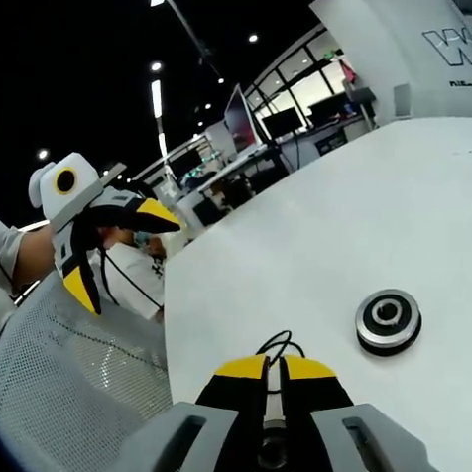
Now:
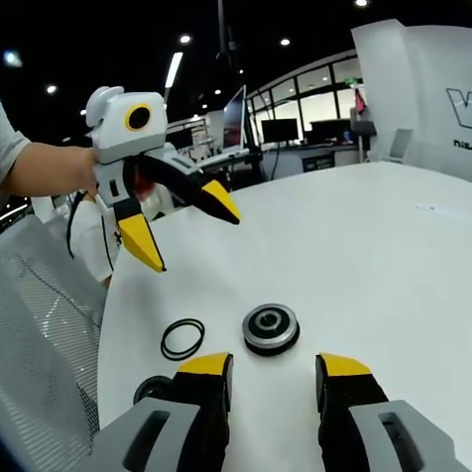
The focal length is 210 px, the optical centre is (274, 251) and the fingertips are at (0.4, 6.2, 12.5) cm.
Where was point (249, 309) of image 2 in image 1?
[357, 304]
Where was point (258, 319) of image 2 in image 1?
[374, 313]
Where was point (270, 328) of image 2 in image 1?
[391, 322]
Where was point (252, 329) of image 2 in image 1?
[369, 326]
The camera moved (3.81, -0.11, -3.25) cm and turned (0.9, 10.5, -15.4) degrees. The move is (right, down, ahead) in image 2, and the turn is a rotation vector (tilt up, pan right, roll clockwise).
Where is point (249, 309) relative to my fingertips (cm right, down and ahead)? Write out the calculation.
In image 1: (357, 304)
Lens distortion: too large to triangulate
Depth ≈ 18.9 cm
Right of the camera ≈ -2.3 cm
Down from the camera ≈ 5.4 cm
From the fingertips = (right, down, depth) - fingertips = (-2.3, 5.4, 18.9) - (0.4, 6.2, 12.5) = (-2.7, -0.8, 6.4) cm
Would the fingertips close on that exact spot? no
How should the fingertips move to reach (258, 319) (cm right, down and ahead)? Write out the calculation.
In image 1: (374, 313)
Lens distortion: too large to triangulate
Depth ≈ 15.2 cm
Right of the camera ≈ -1.2 cm
Down from the camera ≈ 5.1 cm
From the fingertips = (right, down, depth) - fingertips = (-1.2, 5.1, 15.2) - (0.4, 6.2, 12.5) = (-1.6, -1.1, 2.7) cm
Would the fingertips close on that exact spot? no
